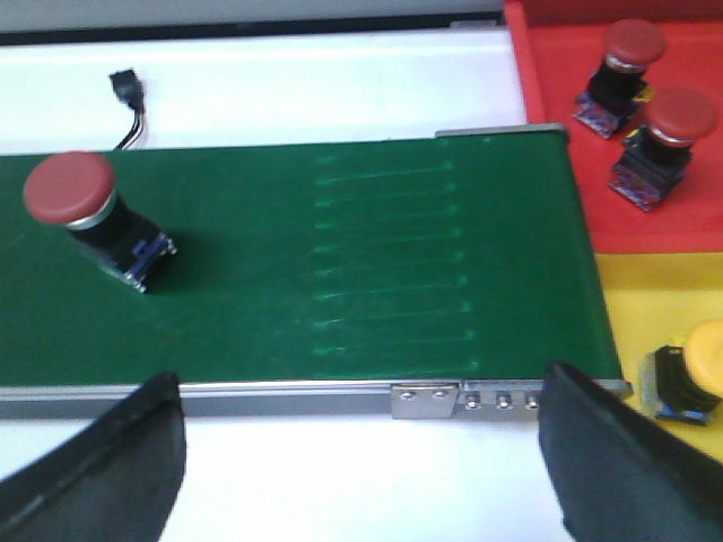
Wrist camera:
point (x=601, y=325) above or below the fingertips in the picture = above
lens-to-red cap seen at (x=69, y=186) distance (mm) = 237
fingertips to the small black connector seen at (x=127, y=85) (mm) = 414
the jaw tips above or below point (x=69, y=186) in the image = below
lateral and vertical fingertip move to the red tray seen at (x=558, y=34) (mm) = 158 to the right and 81 up
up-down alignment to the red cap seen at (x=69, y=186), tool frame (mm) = 16 up
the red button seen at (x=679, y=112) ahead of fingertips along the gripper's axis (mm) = 230
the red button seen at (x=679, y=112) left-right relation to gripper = right
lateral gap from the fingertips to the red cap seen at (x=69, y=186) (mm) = 126 to the left
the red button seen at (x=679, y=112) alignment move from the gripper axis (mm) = 177 to the right and 37 up
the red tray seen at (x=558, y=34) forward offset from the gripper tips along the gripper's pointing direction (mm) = 396
